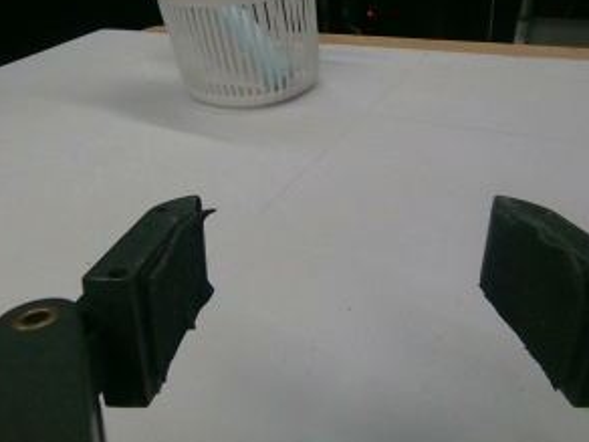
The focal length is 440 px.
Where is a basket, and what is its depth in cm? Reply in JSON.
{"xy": [243, 35], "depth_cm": 31.6}
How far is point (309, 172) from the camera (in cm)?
27.1
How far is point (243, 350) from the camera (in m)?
0.173
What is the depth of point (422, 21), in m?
1.636
